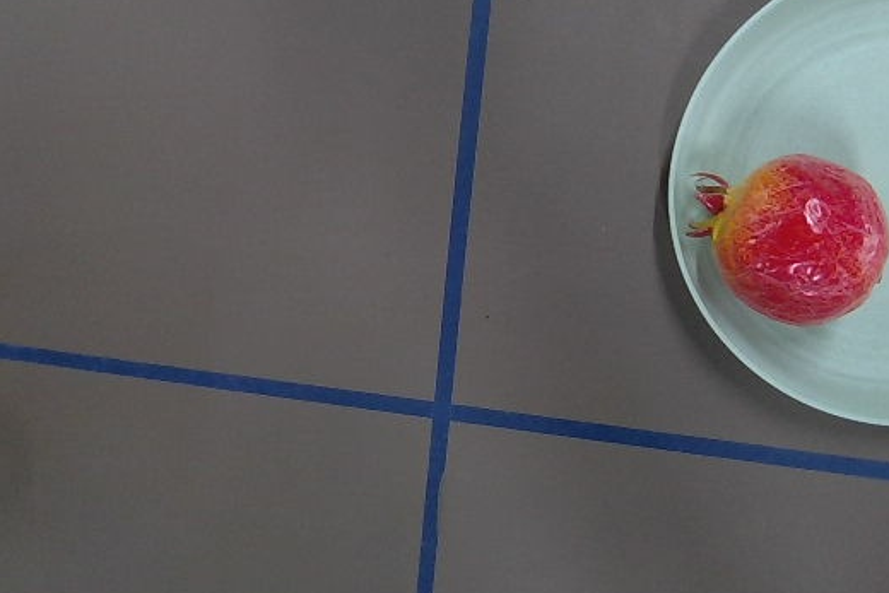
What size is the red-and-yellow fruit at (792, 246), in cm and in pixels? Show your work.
Actual span ≈ 7.7 cm
Endpoints: (775, 160), (808, 324)
Apparent span = √((808 - 775)² + (324 - 160)²) = 167 px
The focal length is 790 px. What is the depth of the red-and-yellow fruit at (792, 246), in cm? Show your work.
Depth = focal length · actual span / apparent span = 790 · 7.7 / 167 = 36.4 cm
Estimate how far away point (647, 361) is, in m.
0.434
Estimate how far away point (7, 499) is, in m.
0.502
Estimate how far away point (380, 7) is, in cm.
43.5
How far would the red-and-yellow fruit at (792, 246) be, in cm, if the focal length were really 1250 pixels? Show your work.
Depth = focal length · actual span / apparent span = 1250 · 7.7 / 167 = 57.6 cm
